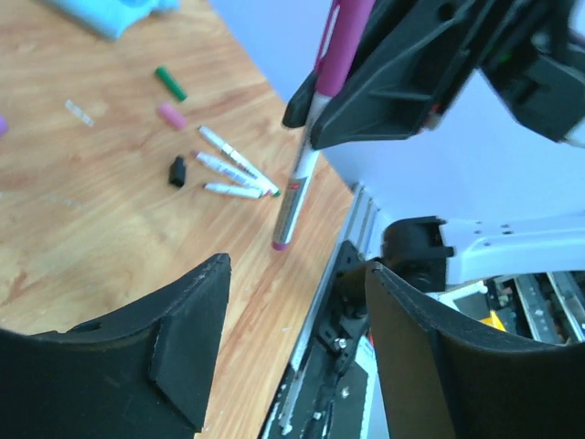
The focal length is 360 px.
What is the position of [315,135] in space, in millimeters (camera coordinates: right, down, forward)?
(7, -37, 151)

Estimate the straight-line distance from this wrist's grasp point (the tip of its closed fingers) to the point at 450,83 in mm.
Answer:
132

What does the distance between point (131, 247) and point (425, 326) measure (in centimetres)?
25.7

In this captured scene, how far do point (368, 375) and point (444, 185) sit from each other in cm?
40.3

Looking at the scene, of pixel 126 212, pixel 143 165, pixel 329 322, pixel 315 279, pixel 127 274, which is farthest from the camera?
pixel 315 279

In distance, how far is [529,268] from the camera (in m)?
0.378

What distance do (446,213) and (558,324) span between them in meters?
3.980

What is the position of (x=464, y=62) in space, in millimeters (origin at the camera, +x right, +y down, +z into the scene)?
(88, -84, 186)

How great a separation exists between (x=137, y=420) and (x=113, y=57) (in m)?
0.389

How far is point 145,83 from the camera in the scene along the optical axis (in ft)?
1.249

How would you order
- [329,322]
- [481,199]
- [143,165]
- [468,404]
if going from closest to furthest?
[468,404]
[143,165]
[329,322]
[481,199]

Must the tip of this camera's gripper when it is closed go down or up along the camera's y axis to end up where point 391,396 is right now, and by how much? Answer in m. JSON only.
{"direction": "down", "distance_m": 0.034}

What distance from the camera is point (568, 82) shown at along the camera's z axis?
230mm

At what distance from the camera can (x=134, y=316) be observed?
0.083 meters

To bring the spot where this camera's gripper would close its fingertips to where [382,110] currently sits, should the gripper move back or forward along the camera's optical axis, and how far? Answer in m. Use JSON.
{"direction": "forward", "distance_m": 0.033}

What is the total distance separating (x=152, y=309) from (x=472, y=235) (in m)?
0.380

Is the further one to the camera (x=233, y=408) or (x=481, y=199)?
(x=481, y=199)

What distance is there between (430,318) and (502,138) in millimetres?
639

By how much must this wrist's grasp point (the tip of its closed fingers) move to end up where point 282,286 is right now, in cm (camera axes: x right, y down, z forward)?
(-1.6, 5.3, 25.0)

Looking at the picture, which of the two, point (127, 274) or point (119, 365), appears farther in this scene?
point (127, 274)

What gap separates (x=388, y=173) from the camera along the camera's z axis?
699mm

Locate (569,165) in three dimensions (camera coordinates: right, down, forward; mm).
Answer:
(465, -99, 604)

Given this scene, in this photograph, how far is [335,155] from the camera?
0.711m

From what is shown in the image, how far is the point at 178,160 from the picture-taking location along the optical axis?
350 millimetres

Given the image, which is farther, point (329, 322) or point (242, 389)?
point (329, 322)

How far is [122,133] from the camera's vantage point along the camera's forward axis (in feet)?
1.069

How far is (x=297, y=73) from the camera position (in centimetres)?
64.4
